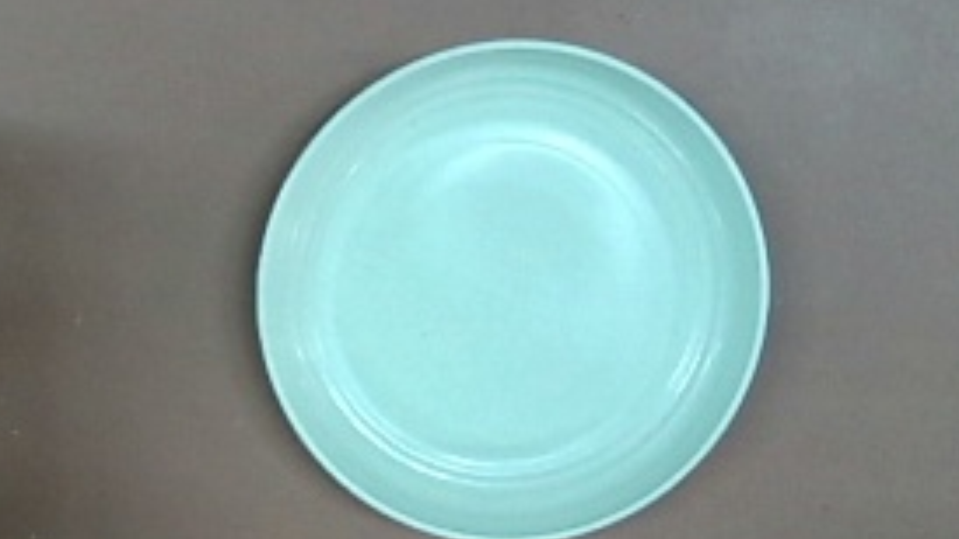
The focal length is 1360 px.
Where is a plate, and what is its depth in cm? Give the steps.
Position in the image: (516, 260)
Endpoints: (257, 294), (768, 294)
Span in pixels = 768 - 257 = 511 px
Actual span ≈ 20.2 cm
Depth = focal length · actual span / span in pixels = 1360 · 20.2 / 511 = 53.8 cm
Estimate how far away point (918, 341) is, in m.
0.55
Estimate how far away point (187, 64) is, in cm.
54.2
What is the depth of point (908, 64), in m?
0.54
